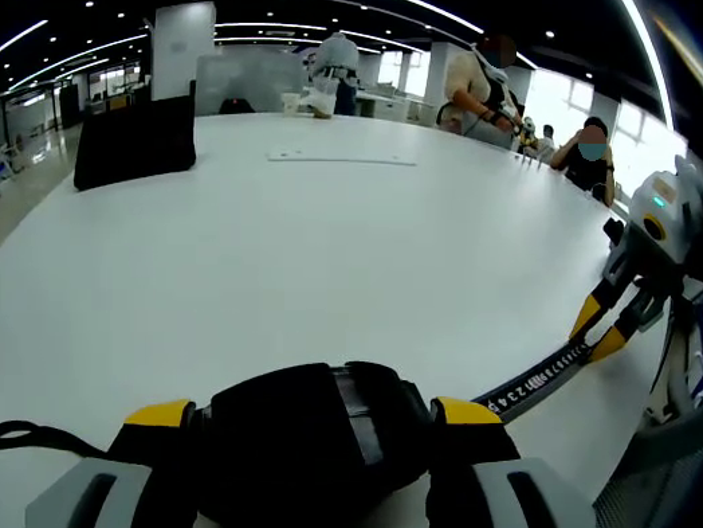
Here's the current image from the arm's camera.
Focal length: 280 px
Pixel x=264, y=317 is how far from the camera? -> around 188 mm
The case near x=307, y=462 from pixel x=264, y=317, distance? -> around 145 mm
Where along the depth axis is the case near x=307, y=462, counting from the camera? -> around 52 mm
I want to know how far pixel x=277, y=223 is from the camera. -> around 287 mm
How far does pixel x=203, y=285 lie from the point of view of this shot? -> around 200 mm
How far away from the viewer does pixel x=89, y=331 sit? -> around 137 mm
